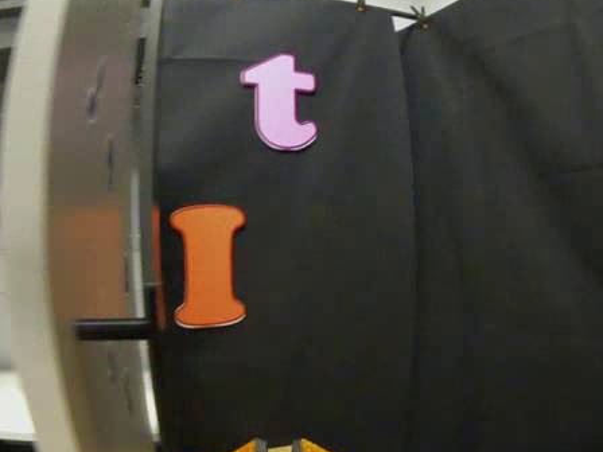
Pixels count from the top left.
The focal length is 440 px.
Report the depth value at point <183, 106>. Reply in plain English.
The distance between the camera and point <183, 106> comes out to 87.1 centimeters.
Report the depth value at point <528, 26>. Reply in plain English.
In this image, the depth of point <528, 26> is roughly 77.4 centimeters.
camera to point <378, 31> distance pls
Reply in plain English.
From the viewpoint of this photo, point <378, 31> is 107.8 centimeters away.
Where along the depth axis is point <583, 377>, counting from the camera? Reply in plain English.
Looking through the camera, point <583, 377> is about 65.4 centimeters away.
How far into the scene is point <446, 287>, counting from the camera? Reply in plain English.
The z-distance from the camera to point <446, 287> is 103.3 centimeters.
Need depth of point <312, 316> from the camera. Reply in plain English.
The estimated depth of point <312, 316> from the camera is 96.6 centimeters.
Need depth of point <370, 51> from the camera. Reply in plain English.
The distance between the lens and point <370, 51> is 106.2 centimeters.
Measure the straight-line distance from point <370, 51> to point <312, 316>. Reply in plain English.
The vector from point <370, 51> to point <312, 316> has a length of 78.8 centimeters.
